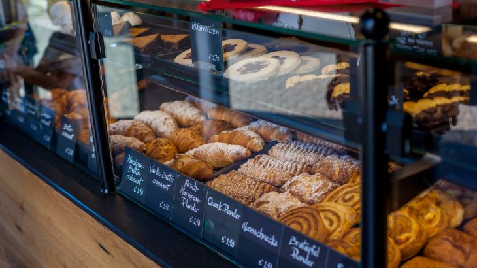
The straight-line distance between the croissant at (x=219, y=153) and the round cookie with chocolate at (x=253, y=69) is 0.7 feet.
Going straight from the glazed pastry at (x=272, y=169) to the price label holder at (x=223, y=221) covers 0.6 feet.
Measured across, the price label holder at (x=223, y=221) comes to 0.2 feet.
